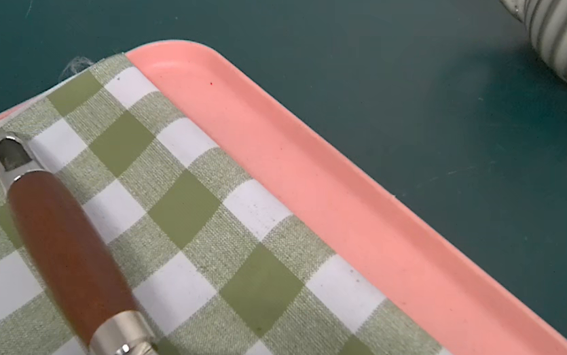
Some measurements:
### Camera-to-scoop at (67, 249) range in millimetres?
157

### Need depth of the tray at (422, 274) from the camera. Report lengths in millimetres.
185

### When you look at this photo, can you tell me which of the two, the surface at (458, 198) or the surface at (548, 126), is positioned farther away from the camera that took it?
surface at (548, 126)

### The surface at (345, 328) vs the surface at (6, 9), which is nearer the lens?
surface at (345, 328)

